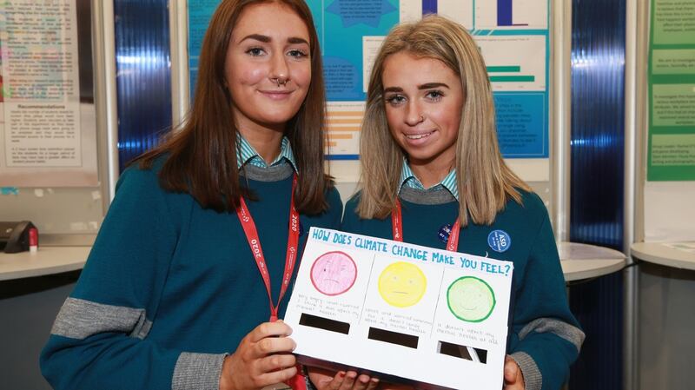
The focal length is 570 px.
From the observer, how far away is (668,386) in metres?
3.15

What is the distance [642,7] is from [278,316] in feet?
9.83

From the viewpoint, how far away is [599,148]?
11.3 ft

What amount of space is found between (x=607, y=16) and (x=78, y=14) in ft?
10.2

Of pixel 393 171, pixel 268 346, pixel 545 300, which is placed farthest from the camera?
pixel 393 171

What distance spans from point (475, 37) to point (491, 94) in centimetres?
187

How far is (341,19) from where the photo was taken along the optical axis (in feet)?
11.1

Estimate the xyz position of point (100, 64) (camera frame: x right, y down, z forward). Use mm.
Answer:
(-1457, -768, 3379)

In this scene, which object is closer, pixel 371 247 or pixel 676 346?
pixel 371 247

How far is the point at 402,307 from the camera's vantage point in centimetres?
129

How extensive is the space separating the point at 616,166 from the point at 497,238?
89.7 inches

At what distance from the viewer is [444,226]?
1.60 metres

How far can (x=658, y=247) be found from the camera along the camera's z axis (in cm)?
313

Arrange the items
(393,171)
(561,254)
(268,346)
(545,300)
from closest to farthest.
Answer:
(268,346)
(545,300)
(393,171)
(561,254)

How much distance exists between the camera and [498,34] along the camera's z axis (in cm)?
337

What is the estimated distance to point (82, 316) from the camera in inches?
50.2

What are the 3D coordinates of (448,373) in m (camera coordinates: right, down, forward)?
(0.21, 0.38, 1.20)

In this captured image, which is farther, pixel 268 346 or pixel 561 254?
pixel 561 254

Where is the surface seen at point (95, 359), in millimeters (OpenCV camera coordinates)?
(-567, 369, 1288)

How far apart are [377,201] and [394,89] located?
0.34 metres

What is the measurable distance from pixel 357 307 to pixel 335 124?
224cm

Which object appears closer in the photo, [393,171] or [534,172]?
[393,171]

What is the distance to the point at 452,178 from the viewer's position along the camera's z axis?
1648 mm
